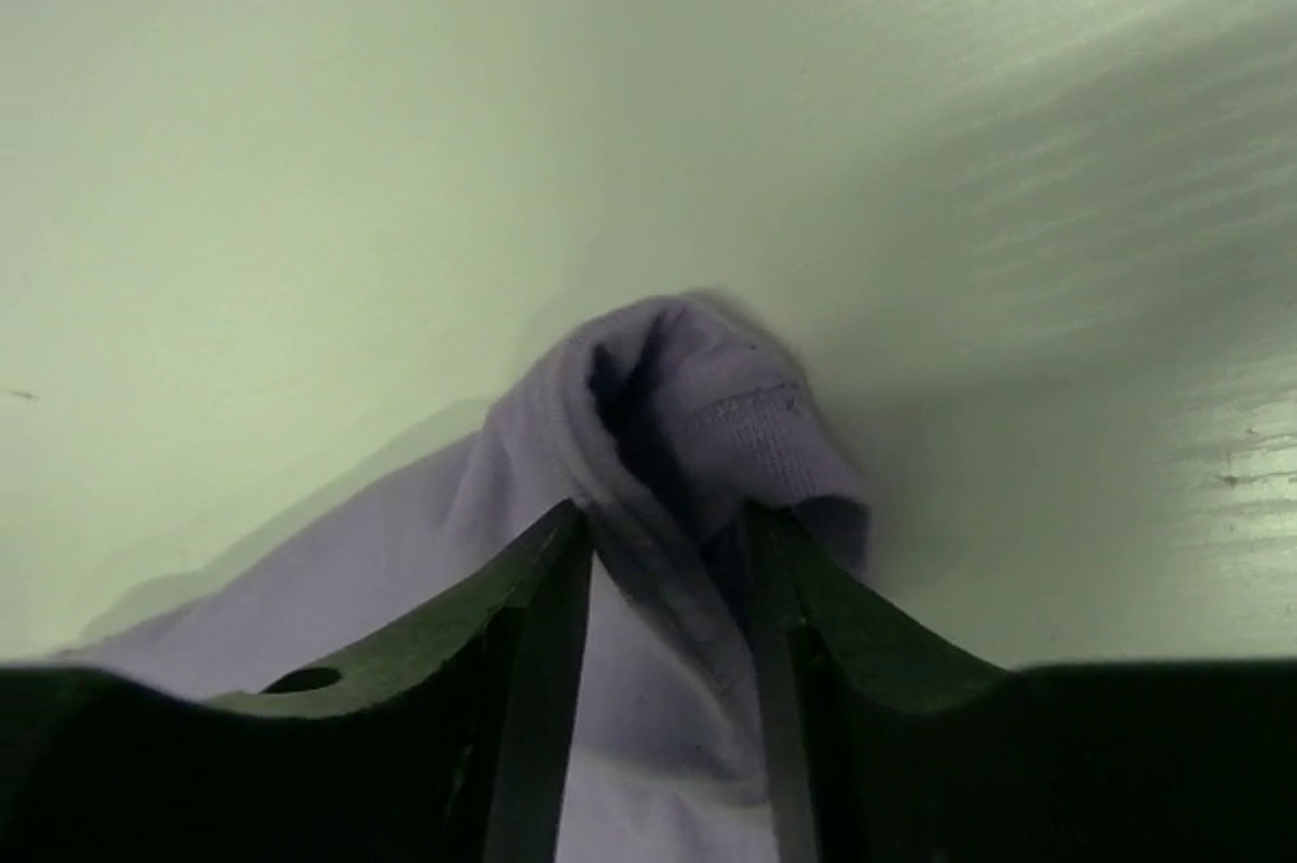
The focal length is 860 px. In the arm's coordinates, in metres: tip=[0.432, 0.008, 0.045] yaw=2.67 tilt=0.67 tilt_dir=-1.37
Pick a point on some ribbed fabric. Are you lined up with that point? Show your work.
Ribbed fabric: at (705, 421)
Going straight down, the gripper lands at: (665, 510)
Error right in the picture: about 0.009 m
Error up in the picture: about 0.018 m
Picture right, in the arm's axes = (cos(yaw), sin(yaw)) = (cos(2.67), sin(2.67)) = (-0.891, 0.454)
Picture up, in the arm's axes = (-sin(yaw), cos(yaw)) = (-0.454, -0.891)
Move = error right * picture right + error up * picture up = 0.009 * (-0.891, 0.454) + 0.018 * (-0.454, -0.891) = (-0.016, -0.012) m
New position = tip + move = (0.432, 0.008) + (-0.016, -0.012) = (0.416, -0.004) m
Distance to move = sqrt((-0.016)^2 + (-0.012)^2) = 0.02000 m
Lined up (within 0.02 m)? 0.02000 >= 0.02, so no
